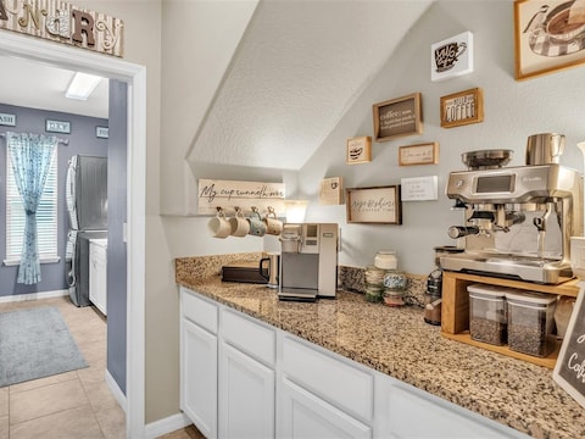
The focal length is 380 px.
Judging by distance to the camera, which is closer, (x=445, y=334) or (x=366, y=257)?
(x=445, y=334)

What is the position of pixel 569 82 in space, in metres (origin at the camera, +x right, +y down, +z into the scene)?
(0.86, -0.43, 1.25)

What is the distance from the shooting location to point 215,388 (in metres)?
1.79

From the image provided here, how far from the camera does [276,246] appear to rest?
2.43m

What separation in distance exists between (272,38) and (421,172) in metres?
0.82

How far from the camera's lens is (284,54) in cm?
152

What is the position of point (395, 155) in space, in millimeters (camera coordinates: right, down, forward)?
(458, -288, 1739)

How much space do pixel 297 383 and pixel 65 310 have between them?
4099 millimetres

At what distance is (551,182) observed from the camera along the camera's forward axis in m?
1.03

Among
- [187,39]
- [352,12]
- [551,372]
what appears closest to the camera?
[551,372]

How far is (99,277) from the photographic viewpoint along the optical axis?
4.05 metres

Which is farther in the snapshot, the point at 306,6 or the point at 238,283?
the point at 238,283

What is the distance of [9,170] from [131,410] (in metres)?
4.11

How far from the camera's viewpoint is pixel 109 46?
182 cm

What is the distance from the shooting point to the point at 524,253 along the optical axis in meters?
1.23

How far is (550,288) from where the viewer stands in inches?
40.8

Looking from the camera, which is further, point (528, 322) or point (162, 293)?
point (162, 293)

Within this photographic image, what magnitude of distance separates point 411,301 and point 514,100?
2.78 ft

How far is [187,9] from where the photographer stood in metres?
1.78

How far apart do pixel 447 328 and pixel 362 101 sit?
1100mm

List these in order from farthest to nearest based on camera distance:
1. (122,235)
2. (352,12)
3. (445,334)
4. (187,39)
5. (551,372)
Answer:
1. (122,235)
2. (187,39)
3. (352,12)
4. (445,334)
5. (551,372)

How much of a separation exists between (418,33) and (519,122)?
576mm

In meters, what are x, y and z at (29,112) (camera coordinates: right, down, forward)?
(-3.39, -1.37, 4.62)
